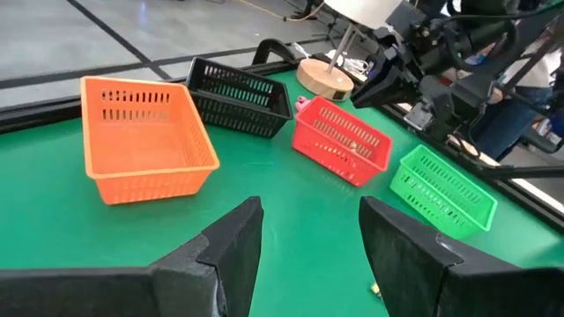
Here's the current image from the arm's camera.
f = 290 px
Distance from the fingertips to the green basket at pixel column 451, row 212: 15.5 in.
